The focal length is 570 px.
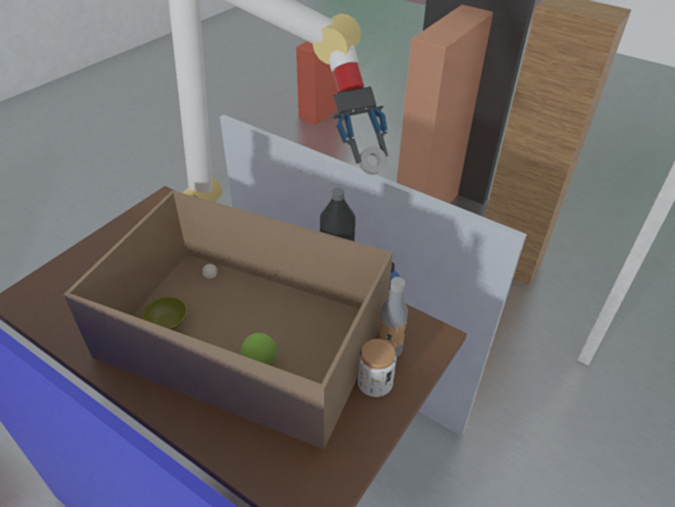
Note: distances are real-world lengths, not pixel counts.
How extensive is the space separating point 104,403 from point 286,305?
49.14 inches

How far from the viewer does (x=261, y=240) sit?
1.461 metres

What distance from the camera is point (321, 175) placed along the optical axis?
184.6 centimetres

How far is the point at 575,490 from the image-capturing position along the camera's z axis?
2.081 m

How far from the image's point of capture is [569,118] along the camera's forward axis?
2241 mm

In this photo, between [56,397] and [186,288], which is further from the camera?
[186,288]

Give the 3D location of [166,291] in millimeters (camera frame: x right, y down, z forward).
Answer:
(-453, 99, 1521)

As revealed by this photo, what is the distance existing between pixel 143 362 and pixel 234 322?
0.253m

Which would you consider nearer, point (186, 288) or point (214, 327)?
point (214, 327)

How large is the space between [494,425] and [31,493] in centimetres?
173.1

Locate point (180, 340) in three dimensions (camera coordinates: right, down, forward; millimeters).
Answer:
(-314, 174, 1145)

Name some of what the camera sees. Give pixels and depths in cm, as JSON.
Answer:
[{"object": "ball", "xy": [209, 271], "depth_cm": 152.9}, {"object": "jar", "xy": [376, 367], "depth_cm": 122.2}, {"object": "bottle", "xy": [394, 316], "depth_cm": 127.6}]

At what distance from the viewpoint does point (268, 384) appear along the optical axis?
111.9 cm

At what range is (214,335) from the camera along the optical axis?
141.3 centimetres

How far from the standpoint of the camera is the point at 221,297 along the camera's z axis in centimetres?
150.6

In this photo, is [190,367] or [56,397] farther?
[190,367]

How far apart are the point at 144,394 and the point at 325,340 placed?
43.3 cm

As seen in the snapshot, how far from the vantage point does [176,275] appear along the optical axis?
1562 millimetres
